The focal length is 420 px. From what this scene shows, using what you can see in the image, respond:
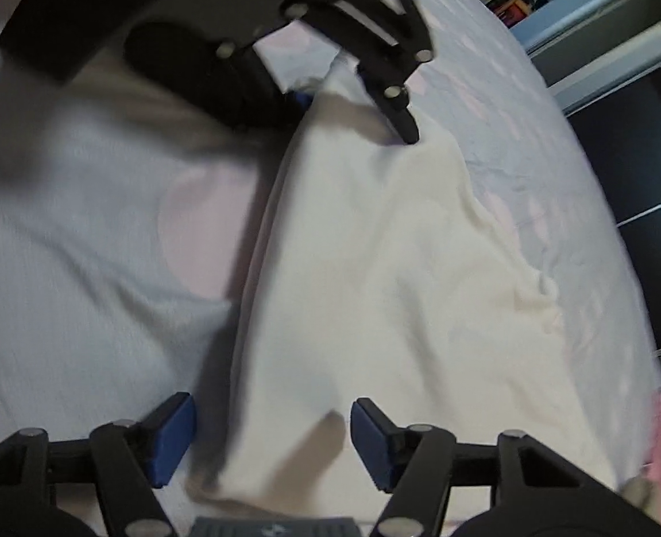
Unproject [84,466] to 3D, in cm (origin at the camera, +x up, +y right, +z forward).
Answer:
(-4.3, -5.3, 7.6)

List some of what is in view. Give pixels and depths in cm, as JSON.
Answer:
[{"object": "dotted bedspread", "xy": [42, 263], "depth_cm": 13.0}]

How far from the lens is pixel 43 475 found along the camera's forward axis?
0.196 feet

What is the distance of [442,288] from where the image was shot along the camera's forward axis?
0.254 metres

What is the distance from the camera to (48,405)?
0.116 metres

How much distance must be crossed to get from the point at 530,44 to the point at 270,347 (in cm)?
399.0

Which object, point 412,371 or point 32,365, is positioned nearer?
point 32,365

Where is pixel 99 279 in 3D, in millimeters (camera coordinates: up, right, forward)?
(-3, -83, 142)

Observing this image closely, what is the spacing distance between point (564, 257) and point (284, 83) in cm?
49.2

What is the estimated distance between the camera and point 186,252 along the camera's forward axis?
0.170 meters

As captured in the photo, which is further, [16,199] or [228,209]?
[228,209]

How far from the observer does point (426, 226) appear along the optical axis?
26.1 centimetres

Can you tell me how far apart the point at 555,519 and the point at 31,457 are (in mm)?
97

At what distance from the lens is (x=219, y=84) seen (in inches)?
7.51

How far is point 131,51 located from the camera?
0.170 meters

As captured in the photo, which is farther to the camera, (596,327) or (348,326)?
(596,327)

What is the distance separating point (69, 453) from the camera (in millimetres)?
76

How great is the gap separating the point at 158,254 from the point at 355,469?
0.119 metres
